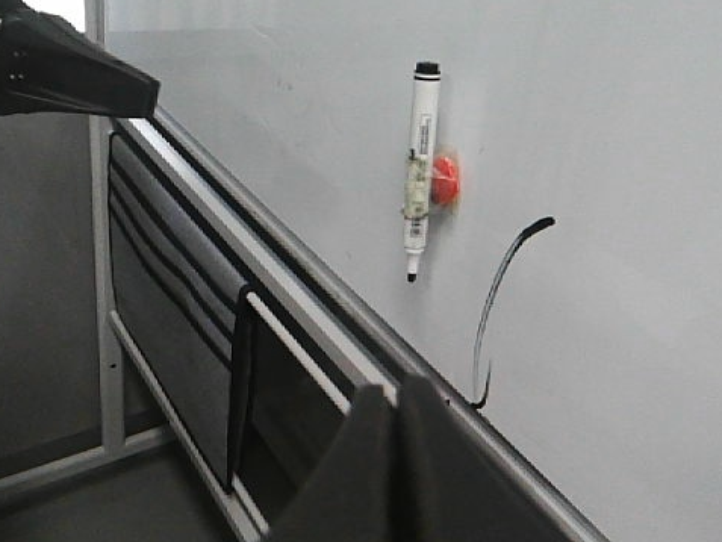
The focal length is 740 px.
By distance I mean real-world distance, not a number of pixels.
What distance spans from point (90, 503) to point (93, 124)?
0.712 m

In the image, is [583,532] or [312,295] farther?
[312,295]

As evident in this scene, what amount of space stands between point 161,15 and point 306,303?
0.357 meters

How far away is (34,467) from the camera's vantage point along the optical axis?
1.337m

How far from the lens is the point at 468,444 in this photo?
91 millimetres

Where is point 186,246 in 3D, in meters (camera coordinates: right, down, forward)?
(-0.191, -0.028, 0.826)

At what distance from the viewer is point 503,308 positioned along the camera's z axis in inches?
16.82

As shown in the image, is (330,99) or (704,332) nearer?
(704,332)

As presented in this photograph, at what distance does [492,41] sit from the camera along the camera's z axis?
15.27 inches

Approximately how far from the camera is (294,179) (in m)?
0.604

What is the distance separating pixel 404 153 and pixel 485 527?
412 millimetres

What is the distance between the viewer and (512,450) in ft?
1.477

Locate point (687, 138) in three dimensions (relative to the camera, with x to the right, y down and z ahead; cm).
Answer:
(13.9, -5.6, 30.7)

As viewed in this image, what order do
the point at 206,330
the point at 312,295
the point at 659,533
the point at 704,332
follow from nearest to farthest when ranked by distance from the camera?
1. the point at 704,332
2. the point at 659,533
3. the point at 312,295
4. the point at 206,330

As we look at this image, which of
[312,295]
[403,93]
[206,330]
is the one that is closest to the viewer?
[403,93]

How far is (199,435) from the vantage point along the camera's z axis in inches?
36.57

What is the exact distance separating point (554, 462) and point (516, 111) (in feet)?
0.648

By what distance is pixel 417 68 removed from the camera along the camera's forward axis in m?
0.420

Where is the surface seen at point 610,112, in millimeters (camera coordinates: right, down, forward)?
(116, -73, 336)

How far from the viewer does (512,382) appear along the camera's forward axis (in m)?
0.436

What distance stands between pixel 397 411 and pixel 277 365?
0.653m

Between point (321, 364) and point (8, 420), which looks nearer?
point (321, 364)

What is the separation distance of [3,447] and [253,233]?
2.686 feet
